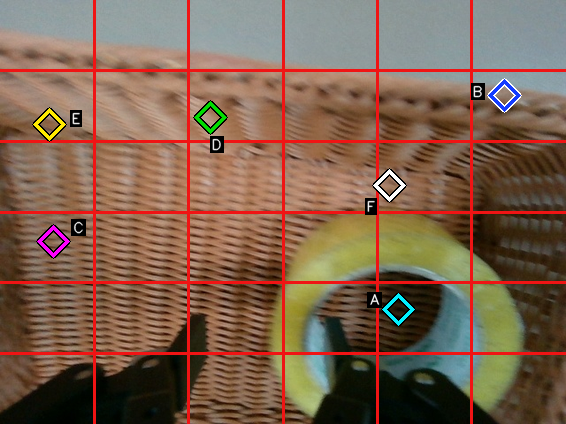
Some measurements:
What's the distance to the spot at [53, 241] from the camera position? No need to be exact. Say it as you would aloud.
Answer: Twenty-one centimetres.
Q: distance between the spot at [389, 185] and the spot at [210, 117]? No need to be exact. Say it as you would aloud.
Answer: Ten centimetres.
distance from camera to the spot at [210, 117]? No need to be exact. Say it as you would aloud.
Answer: Sixteen centimetres.
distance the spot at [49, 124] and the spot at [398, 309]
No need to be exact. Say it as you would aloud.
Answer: Twenty-three centimetres.
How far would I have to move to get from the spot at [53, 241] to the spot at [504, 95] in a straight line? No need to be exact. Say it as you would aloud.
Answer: Twenty-five centimetres.
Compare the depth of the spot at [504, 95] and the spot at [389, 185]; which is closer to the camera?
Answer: The spot at [504, 95].
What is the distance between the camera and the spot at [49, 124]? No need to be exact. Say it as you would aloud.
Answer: Eighteen centimetres.
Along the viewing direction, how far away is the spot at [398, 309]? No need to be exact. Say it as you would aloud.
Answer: Twenty-one centimetres.
